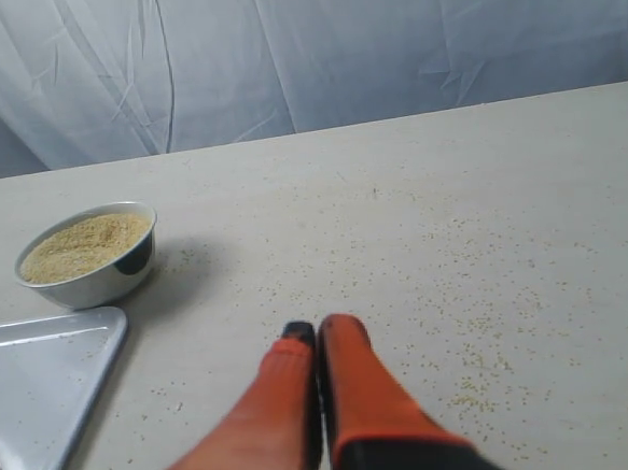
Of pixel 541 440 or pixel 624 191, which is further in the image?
pixel 624 191

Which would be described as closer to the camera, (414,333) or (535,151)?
(414,333)

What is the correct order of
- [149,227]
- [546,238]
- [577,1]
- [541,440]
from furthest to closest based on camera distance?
1. [577,1]
2. [149,227]
3. [546,238]
4. [541,440]

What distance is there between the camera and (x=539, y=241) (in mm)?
425

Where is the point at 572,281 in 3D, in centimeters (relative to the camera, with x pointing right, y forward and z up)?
(18.3, 38.1, -3.3)

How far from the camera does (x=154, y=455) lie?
338 millimetres

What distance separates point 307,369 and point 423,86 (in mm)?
740

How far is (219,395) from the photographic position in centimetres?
36.7

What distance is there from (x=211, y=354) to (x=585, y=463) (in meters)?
0.251

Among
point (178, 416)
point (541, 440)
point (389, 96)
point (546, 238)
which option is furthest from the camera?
point (389, 96)

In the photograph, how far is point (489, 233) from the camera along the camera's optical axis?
0.448m

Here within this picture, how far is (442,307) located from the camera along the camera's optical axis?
0.388 m

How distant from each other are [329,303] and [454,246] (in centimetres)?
11.7

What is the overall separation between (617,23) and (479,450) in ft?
2.035

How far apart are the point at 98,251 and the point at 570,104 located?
538 millimetres

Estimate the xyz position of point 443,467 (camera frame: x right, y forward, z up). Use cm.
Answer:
(1.6, 6.5, -2.8)

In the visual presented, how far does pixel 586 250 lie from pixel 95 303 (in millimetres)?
401

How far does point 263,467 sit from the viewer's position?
0.218 feet

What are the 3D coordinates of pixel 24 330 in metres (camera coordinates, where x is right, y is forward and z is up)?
(-0.255, 0.474, -0.084)

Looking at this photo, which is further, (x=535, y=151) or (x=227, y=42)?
(x=227, y=42)

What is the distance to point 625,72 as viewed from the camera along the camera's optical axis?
0.707m

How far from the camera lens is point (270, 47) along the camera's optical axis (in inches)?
31.09

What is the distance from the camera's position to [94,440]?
1.179ft
